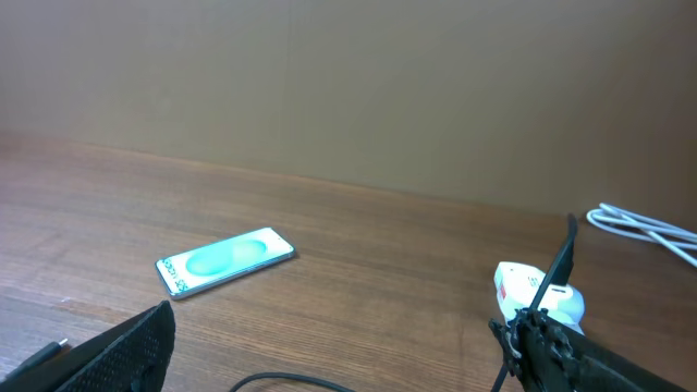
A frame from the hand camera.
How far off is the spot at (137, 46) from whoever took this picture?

618 millimetres

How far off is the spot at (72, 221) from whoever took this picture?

454 millimetres

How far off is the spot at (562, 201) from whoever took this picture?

609 millimetres

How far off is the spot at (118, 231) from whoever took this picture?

443 millimetres

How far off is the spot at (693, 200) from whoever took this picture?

573 millimetres

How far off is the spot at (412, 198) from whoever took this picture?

617 millimetres

